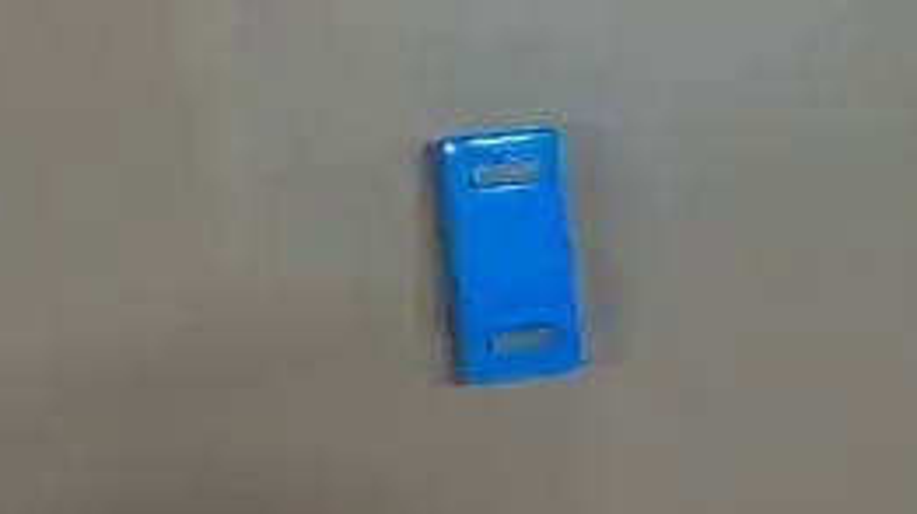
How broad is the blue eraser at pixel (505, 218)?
The physical width of the blue eraser at pixel (505, 218) comes out to 2.1 inches.
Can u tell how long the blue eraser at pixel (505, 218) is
The object referred to as the blue eraser at pixel (505, 218) is roughly 4.2 inches long.
